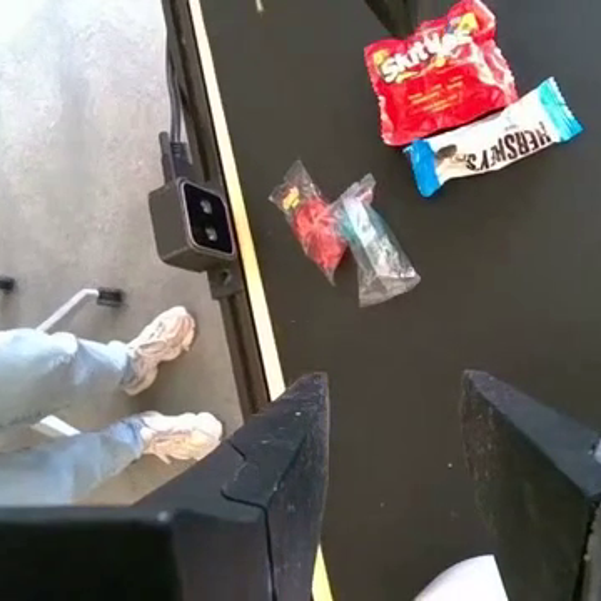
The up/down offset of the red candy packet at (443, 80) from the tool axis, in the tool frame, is 6.6 cm up.
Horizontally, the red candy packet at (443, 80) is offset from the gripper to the right.
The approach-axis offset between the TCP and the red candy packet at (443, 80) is 24.3 cm.
